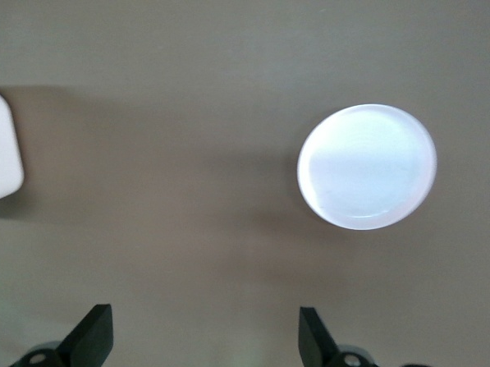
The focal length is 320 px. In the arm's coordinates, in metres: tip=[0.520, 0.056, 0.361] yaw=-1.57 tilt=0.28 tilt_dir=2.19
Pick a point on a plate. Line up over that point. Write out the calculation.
Plate: at (367, 167)
Going straight down, the gripper lands at: (272, 174)
Offset right in the image ≈ 0.140 m
Offset up in the image ≈ 0.017 m
Image right, in the arm's axes = (cos(yaw), sin(yaw)) = (cos(-1.57), sin(-1.57)) = (0.001, -1.000)
Image up, in the arm's axes = (-sin(yaw), cos(yaw)) = (1.000, 0.001)
Move = offset right × image right + offset up × image up = 0.140 × (0.001, -1.000) + 0.017 × (1.000, 0.001) = (0.017, -0.140) m
Target = tip + move = (0.520, 0.056) + (0.017, -0.140) = (0.537, -0.084) m
Distance to move = √(0.017² + (-0.140)²) = 0.141 m
Lined up to begin with (within 0.02 m)? 0.141 ≥ 0.02, so no
